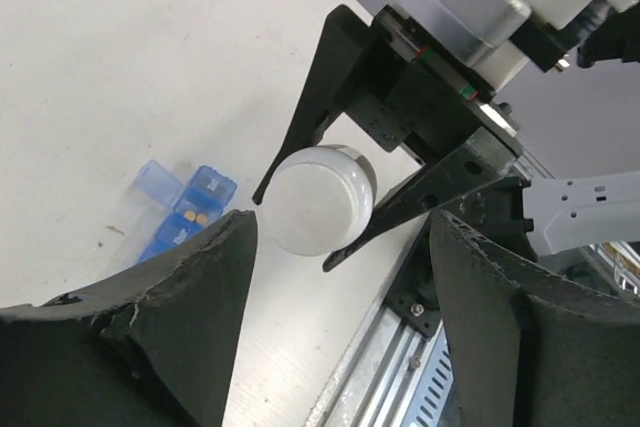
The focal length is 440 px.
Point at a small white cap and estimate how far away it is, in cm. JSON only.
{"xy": [320, 200], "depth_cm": 18.3}
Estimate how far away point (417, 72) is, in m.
0.182
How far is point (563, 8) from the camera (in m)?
0.122
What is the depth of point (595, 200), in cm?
37.9
